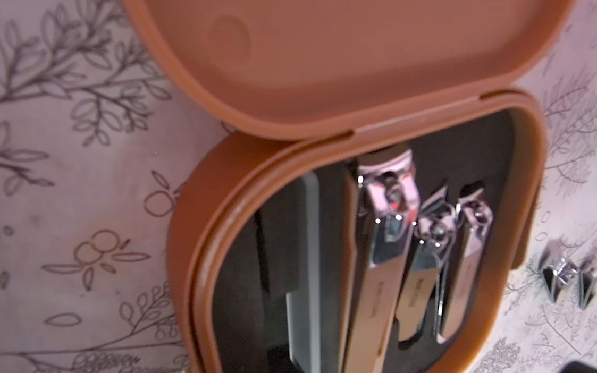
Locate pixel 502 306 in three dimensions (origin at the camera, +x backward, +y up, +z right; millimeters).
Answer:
(-184, -56, 99)

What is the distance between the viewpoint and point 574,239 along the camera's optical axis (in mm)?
200

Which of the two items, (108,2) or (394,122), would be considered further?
(394,122)

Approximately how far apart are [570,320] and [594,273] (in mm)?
43

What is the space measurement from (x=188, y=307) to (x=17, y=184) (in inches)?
1.43

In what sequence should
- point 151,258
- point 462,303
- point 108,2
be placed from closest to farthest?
1. point 108,2
2. point 151,258
3. point 462,303

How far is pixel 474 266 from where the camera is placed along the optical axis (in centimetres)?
12.9

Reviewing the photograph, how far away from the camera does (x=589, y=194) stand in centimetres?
18.5

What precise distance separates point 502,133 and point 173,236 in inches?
3.74

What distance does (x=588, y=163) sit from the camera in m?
0.171

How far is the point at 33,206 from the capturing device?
5.9cm

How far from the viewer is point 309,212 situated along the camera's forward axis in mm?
78

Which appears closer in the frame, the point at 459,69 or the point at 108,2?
the point at 108,2

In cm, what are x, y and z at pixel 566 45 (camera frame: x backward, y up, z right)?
(-12.4, 4.3, 8.6)

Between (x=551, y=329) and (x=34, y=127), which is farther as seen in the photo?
(x=551, y=329)

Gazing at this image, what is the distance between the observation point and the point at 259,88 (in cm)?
6.5

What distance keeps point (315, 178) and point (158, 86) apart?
1.37 inches

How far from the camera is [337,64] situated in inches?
2.76

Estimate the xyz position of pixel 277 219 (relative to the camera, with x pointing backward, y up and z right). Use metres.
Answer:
(-0.076, -0.007, -0.005)

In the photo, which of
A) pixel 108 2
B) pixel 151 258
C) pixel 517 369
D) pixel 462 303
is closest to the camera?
pixel 108 2

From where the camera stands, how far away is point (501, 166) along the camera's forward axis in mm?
115

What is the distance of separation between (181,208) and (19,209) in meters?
0.027

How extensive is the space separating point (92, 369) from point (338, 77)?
80 mm
